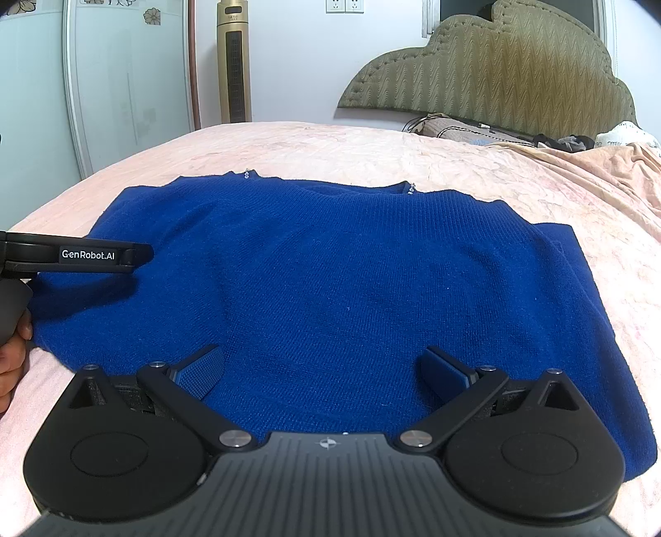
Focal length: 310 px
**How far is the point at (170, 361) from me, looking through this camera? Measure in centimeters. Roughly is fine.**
13 centimeters

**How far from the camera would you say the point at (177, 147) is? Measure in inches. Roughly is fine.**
21 inches

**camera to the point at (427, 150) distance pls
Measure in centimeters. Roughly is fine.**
49 centimeters

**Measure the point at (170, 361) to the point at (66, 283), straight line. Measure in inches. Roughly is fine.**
5 inches

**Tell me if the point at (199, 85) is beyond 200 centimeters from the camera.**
No

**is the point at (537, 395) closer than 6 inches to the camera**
Yes

